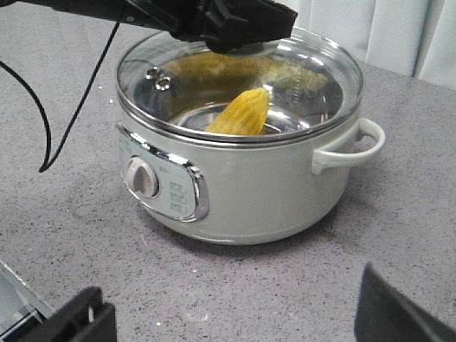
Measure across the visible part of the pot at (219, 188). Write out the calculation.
Physical size ≈ 23.6 cm
Edges: (118, 141), (383, 131)
Apparent size = √((383 − 118)² + (141 − 131)²) = 265 px
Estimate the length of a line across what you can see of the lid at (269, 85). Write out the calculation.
Physical size ≈ 22.7 cm
Edges: (118, 90), (362, 82)
Apparent size = √((362 − 118)² + (90 − 82)²) = 244 px
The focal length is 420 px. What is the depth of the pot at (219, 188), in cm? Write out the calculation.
Distance = focal length × physical size / apparent size = 420 × 23.6 / 265 = 37.4 cm
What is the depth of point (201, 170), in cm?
35.0
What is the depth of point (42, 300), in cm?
38.8
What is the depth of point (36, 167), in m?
0.532
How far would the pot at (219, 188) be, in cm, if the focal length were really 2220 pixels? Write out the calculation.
Distance = focal length × physical size / apparent size = 2220 × 23.6 / 265 = 197.7 cm
